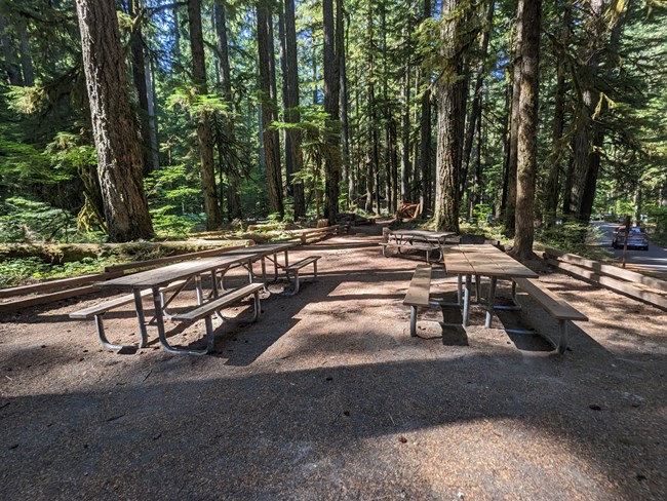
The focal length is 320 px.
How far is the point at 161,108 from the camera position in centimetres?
3344

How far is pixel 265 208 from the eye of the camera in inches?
931

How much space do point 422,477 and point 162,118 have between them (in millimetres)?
34643

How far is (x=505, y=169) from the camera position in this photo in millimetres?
18453

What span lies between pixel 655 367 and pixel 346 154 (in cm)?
1611

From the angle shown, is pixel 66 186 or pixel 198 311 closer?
pixel 198 311

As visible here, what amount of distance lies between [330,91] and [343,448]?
48.2 feet

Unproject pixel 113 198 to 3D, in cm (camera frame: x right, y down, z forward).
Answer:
(-529, -124, 765)

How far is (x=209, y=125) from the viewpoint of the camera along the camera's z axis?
11719 mm

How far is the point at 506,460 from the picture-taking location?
2004mm

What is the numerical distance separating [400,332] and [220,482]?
2.67 meters

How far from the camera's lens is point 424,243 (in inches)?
343

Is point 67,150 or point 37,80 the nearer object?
point 67,150

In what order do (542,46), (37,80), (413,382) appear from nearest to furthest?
(413,382), (37,80), (542,46)

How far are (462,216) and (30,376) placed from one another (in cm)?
2002

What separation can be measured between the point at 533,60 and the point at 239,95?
13.3 m

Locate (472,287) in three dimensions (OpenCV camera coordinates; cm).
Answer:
(270, 73, 620)

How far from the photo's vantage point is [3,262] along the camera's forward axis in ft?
21.0

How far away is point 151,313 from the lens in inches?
199

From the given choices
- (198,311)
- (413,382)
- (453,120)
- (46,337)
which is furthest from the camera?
(453,120)

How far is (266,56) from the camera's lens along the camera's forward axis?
15.6 metres

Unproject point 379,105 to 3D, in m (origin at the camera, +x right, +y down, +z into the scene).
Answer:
(3.16, -10.05, 22.05)
